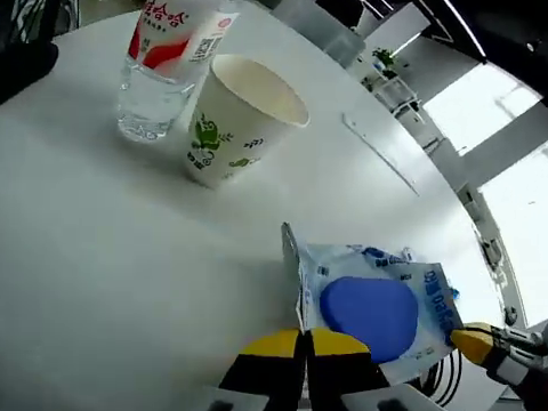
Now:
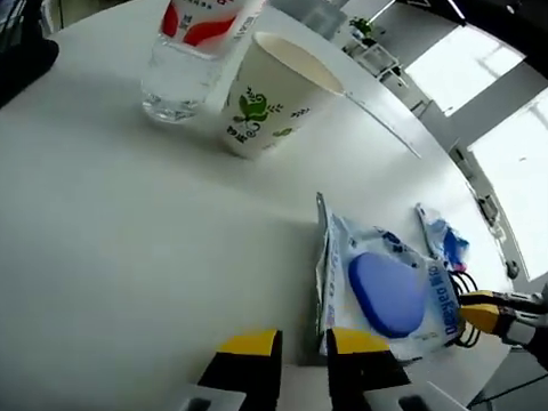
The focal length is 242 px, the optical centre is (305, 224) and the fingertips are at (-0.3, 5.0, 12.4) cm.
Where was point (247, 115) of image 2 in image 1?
[202, 142]
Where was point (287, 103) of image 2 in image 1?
[237, 132]
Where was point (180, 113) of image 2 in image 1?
[153, 133]
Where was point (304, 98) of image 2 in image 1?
[255, 129]
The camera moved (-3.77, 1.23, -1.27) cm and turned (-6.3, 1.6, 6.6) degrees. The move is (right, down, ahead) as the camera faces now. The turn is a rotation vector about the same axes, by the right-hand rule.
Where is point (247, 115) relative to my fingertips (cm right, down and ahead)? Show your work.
In image 1: (202, 142)
Lens distortion: too large to triangulate
Depth by eye ≈ 14.2 cm
Right of the camera ≈ -3.7 cm
Down from the camera ≈ -7.0 cm
Offset = (right, down, depth) - fingertips = (-3.7, -7.0, 14.2) - (-0.3, 5.0, 12.4) = (-3.4, -12.0, 1.8) cm
Between the fingers? no
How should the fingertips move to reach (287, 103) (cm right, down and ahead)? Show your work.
In image 1: (237, 132)
Lens distortion: significant, but it mostly cancels in the depth
Corrected for the turn = (237, 132) rotated by (6.3, -1.6, -6.6) degrees = (214, 109)
Shift in x = 214 - 287 = -73 px
Pixels from centre = 214 - 305 = -91 px
Depth = (focal length * move right - pixels from centre * move ahead) / shift = (242 * (-3.77) - (-91) * (-1.27)) / (-73) = (-912.34 - 115.57) / (-73) = -1027.91 / (-73) = 14.1 cm
Right of the camera ≈ -1.2 cm
Down from the camera ≈ -7.8 cm
Offset = (right, down, depth) - fingertips = (-1.2, -7.8, 14.1) - (-0.3, 5.0, 12.4) = (-0.9, -12.8, 1.7) cm
Between the fingers? no
